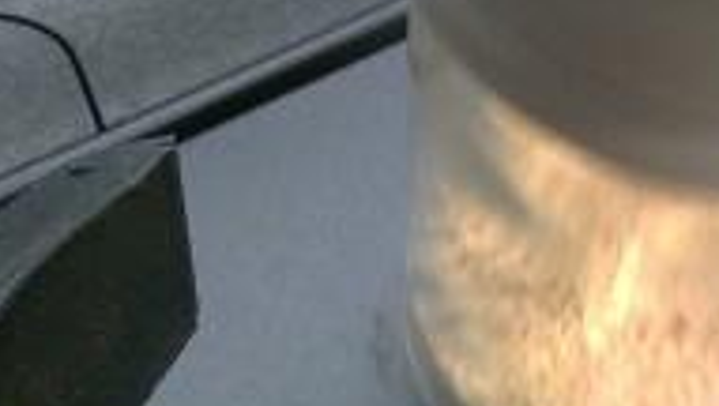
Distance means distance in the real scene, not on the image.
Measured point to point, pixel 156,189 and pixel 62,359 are 2.0 cm apart.
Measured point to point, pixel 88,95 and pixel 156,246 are 145.5 cm apart.
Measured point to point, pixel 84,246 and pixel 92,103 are 145.0 cm apart.
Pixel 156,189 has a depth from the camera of 8.8 cm.
